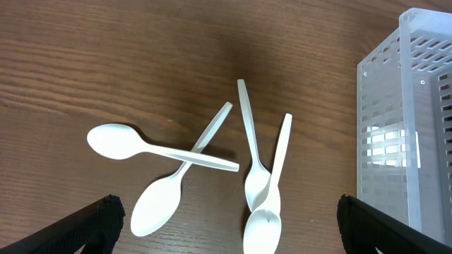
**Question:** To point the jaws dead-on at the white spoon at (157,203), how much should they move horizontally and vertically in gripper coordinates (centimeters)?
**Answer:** left 7.0cm, then down 9.9cm

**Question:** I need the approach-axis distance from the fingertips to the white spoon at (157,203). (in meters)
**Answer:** 0.103m

